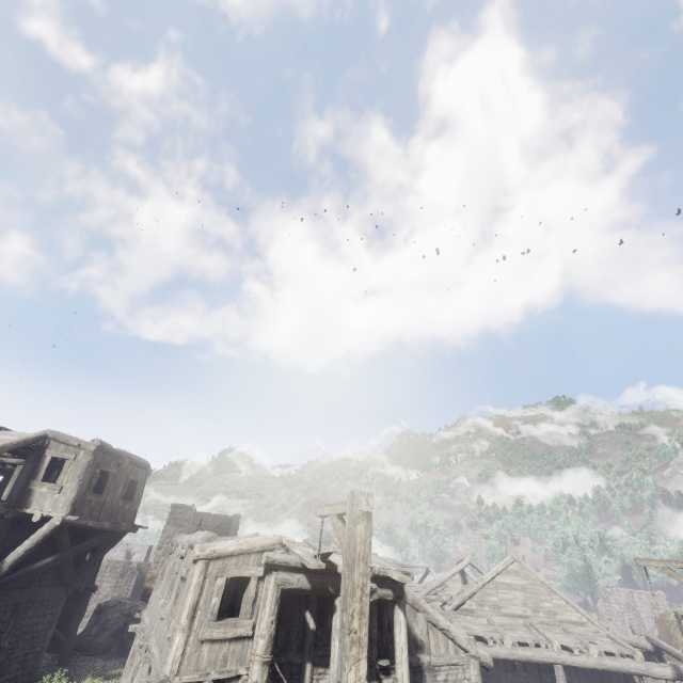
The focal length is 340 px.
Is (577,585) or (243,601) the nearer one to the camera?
(243,601)

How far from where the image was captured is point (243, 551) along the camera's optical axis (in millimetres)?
9867

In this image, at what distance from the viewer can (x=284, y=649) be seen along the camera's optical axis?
10961mm

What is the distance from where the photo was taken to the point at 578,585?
175 ft

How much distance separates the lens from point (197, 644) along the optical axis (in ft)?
28.1

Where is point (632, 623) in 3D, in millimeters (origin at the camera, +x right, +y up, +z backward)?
(35872, -34819, -42125)

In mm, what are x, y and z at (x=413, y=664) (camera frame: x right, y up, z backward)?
(2526, -11322, -11977)

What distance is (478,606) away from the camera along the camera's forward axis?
19.5m

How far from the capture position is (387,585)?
11.2 m

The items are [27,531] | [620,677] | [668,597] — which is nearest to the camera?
[27,531]

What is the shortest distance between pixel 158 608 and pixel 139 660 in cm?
139

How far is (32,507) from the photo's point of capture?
526 inches

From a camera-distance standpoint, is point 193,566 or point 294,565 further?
point 294,565

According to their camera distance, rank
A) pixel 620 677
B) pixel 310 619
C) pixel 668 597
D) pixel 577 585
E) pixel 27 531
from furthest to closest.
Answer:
pixel 668 597 > pixel 577 585 > pixel 620 677 > pixel 27 531 > pixel 310 619

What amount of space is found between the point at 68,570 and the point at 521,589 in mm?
23472

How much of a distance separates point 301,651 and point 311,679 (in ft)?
2.49

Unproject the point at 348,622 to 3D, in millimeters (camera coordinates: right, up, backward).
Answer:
(85, -3435, -4172)

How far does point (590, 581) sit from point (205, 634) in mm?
66864

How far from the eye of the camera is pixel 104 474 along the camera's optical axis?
15.5 meters

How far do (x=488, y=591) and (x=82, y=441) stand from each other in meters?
22.8

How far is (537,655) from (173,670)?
1733cm

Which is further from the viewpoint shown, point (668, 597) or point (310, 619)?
point (668, 597)

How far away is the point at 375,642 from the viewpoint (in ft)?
40.0
